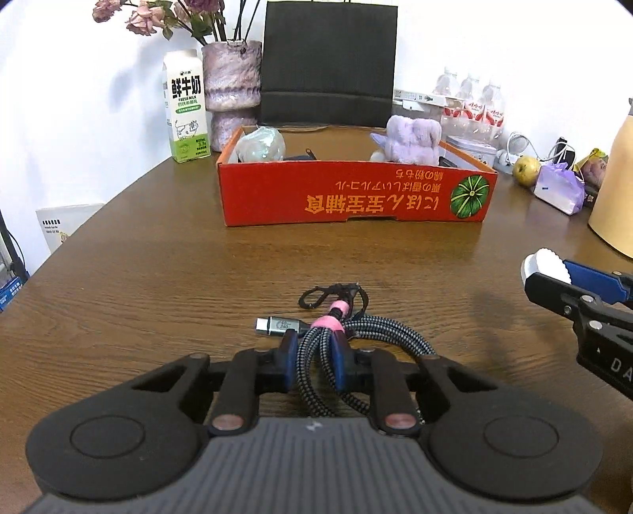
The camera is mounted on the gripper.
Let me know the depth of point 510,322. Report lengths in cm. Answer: Close to 20.1 cm.
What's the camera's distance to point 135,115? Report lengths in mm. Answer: Roughly 607 mm from the viewpoint.
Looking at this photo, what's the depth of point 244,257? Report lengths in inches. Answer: 10.4 in from the camera.
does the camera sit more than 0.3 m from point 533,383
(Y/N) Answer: N
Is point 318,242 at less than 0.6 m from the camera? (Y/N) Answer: Y
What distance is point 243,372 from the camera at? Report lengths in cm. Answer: Approximately 8.5 cm.
